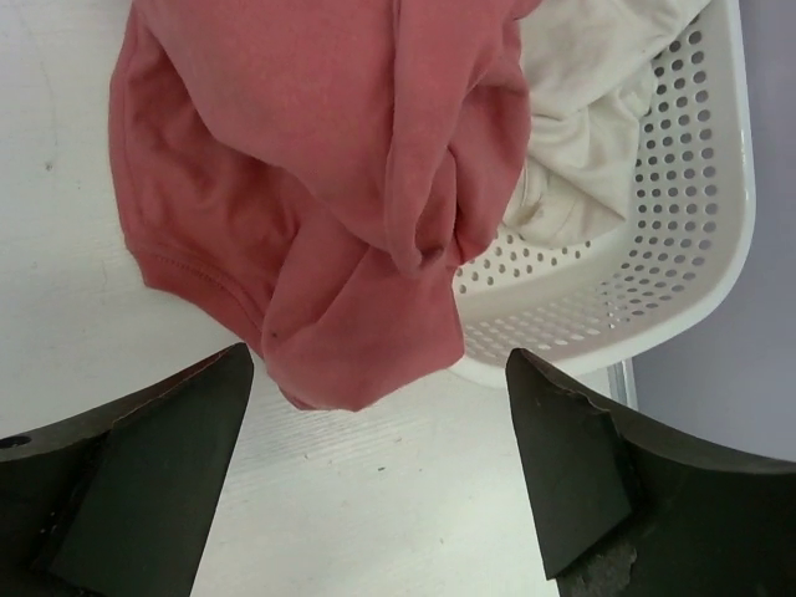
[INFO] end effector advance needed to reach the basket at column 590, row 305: 4.9in.
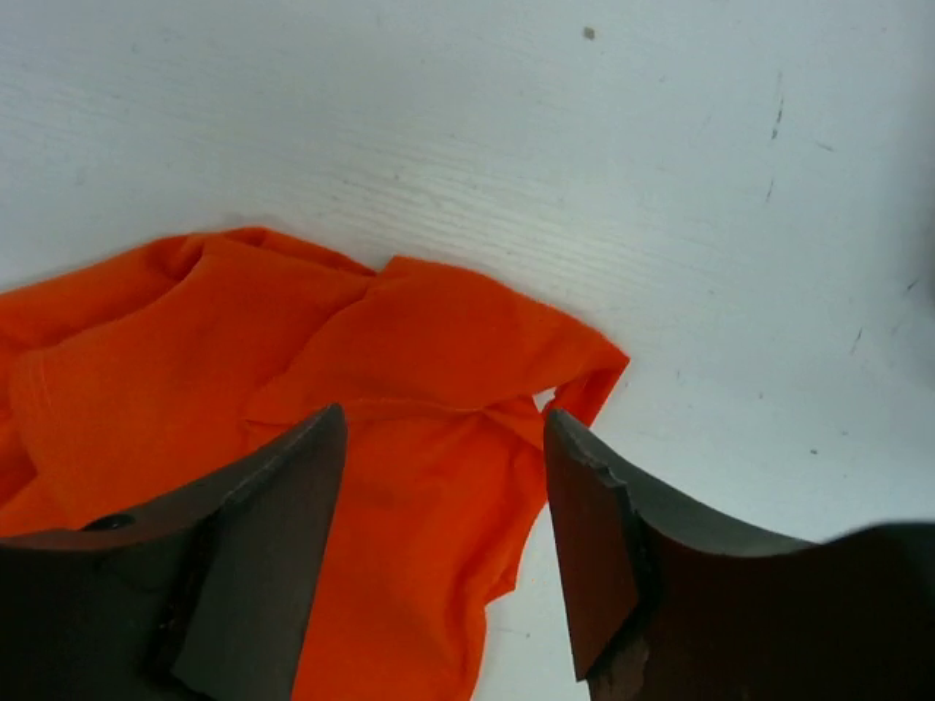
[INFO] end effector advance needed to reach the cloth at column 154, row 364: 2.9in.
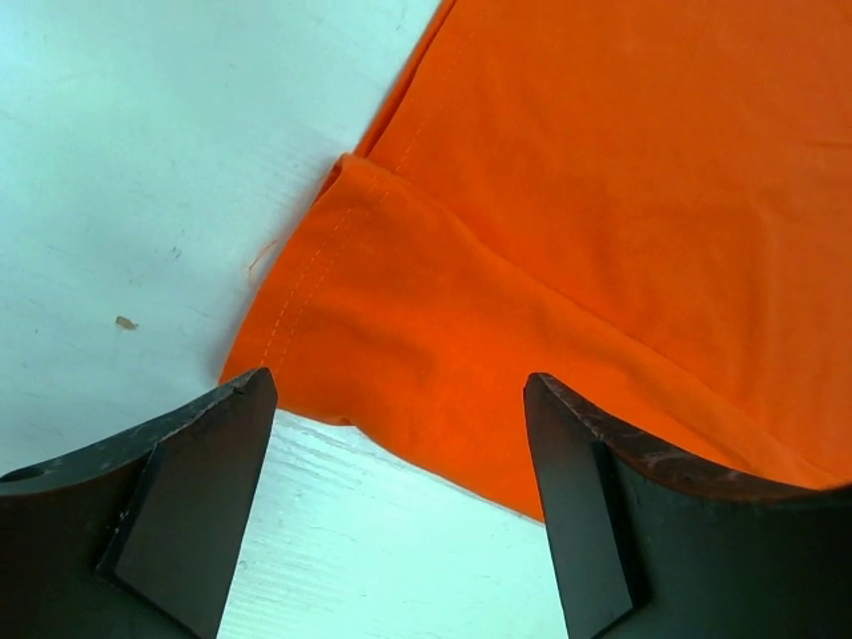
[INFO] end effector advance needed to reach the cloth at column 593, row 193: 4.2in.
